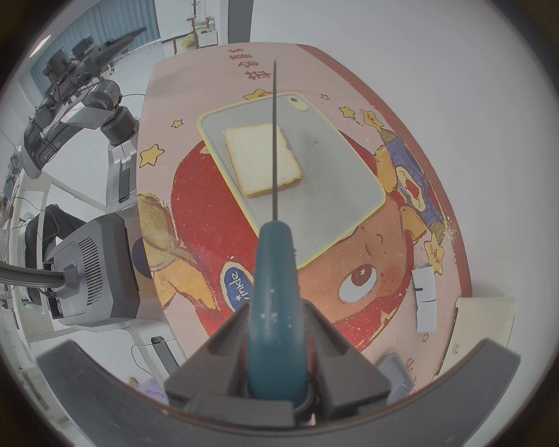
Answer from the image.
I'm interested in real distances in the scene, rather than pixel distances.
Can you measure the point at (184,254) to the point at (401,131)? The segment joining the point at (184,254) and the point at (401,131) has a length of 0.500 meters.
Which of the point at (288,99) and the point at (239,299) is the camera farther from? Between the point at (239,299) and the point at (288,99), the one that lies farther from the camera is the point at (288,99).
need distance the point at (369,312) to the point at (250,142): The 3D distance between the point at (369,312) and the point at (250,142) comes to 0.261 meters.
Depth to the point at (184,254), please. In camera coordinates, the point at (184,254) has a depth of 0.142 meters.
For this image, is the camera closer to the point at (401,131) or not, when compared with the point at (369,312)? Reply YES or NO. NO
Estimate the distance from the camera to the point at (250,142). The point at (250,142) appears at a camera distance of 0.172 meters.
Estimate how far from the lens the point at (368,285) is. The point at (368,285) has a depth from the camera of 0.165 meters.
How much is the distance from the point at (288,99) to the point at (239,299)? A straight line from the point at (288,99) to the point at (239,299) would be 0.316 meters long.
